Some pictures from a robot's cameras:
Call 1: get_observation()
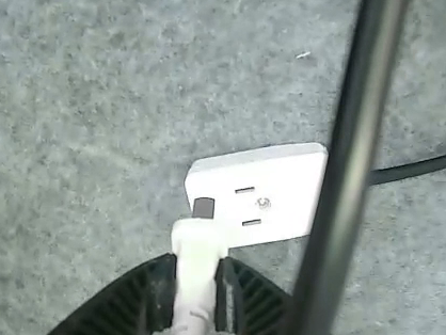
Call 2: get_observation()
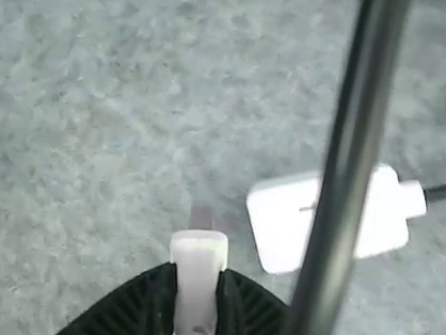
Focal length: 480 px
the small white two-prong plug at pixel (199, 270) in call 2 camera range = 128 mm
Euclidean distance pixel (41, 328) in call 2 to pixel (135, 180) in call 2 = 89 mm
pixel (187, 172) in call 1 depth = 183 mm
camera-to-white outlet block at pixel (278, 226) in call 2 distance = 154 mm
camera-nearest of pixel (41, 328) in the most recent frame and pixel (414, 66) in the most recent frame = pixel (414, 66) in the most recent frame
